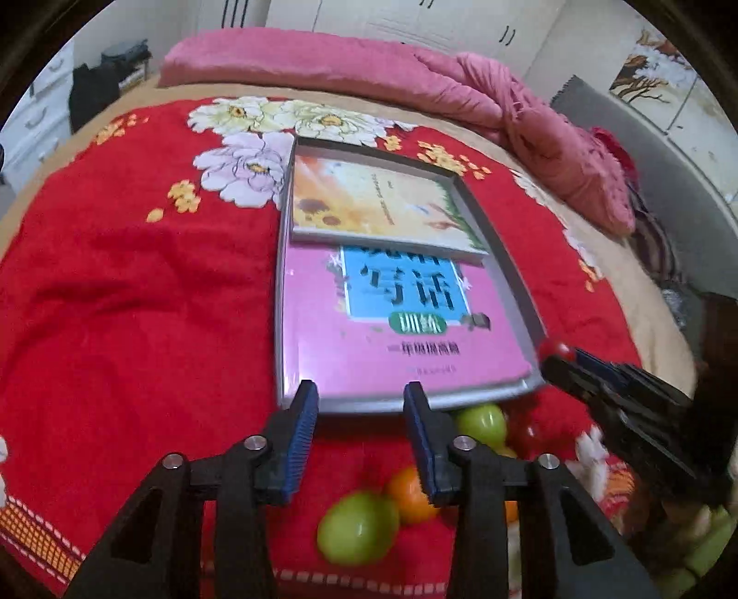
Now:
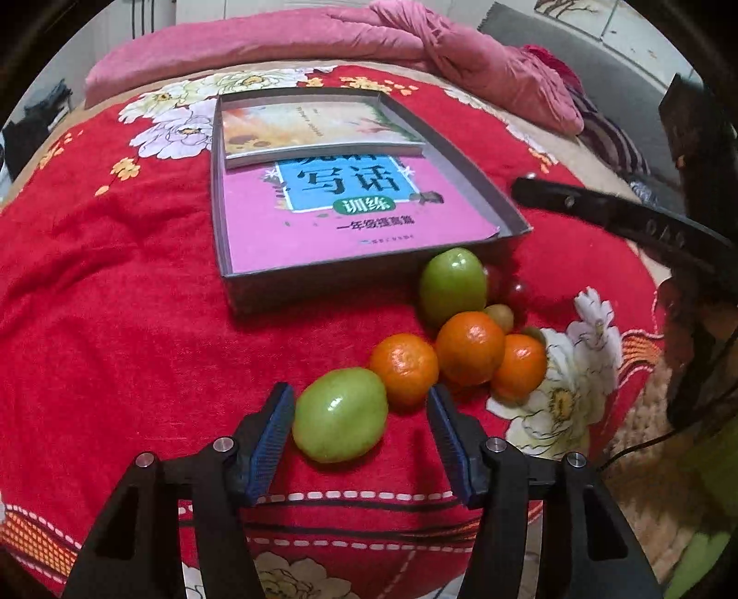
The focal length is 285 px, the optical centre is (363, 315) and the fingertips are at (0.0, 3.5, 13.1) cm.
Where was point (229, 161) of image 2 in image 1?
[295, 234]
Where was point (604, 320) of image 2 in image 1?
[597, 458]
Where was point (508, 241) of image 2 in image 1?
[535, 389]
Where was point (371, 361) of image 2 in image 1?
[390, 484]
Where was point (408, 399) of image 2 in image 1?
[413, 519]
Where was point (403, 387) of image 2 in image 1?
[412, 511]
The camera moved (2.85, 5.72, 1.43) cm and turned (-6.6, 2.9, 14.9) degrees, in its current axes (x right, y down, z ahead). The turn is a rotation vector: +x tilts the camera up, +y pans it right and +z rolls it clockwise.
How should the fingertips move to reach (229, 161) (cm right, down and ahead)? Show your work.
In image 1: (295, 234)
Lens distortion: too large to triangulate
Estimated depth ≈ 19.7 cm
Right of the camera ≈ -11.4 cm
Down from the camera ≈ -13.1 cm
From the fingertips = (right, down, depth) - fingertips = (-11.4, -13.1, 19.7) - (0.0, 3.5, 13.1) = (-11.4, -16.6, 6.6) cm
Would the fingertips close on that exact spot? no
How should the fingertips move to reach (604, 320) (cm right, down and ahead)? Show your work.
In image 1: (597, 458)
Lens distortion: too large to triangulate
Estimated depth ≈ 21.1 cm
Right of the camera ≈ 24.3 cm
Down from the camera ≈ 0.4 cm
From the fingertips = (right, down, depth) - fingertips = (24.3, 0.4, 21.1) - (0.0, 3.5, 13.1) = (24.3, -3.1, 8.0) cm
Would the fingertips close on that exact spot? no
